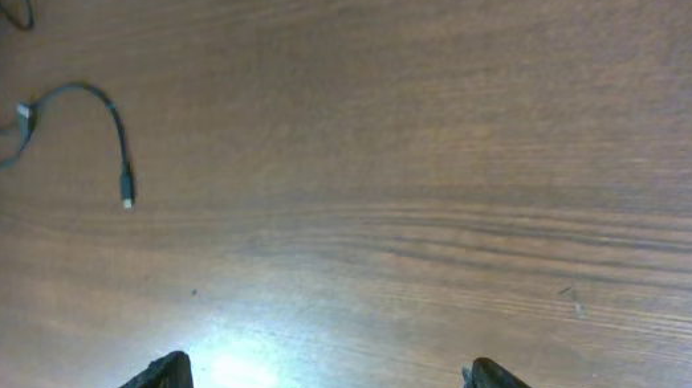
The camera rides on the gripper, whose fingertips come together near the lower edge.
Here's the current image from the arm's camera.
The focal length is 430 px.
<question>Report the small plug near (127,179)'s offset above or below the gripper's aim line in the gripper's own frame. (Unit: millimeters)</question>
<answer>It's 59 millimeters down.</answer>
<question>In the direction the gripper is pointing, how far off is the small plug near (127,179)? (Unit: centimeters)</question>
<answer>30.0 centimeters from the fingertips.</answer>
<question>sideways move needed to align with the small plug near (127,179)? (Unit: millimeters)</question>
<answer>It comes to 192 millimeters to the left.</answer>
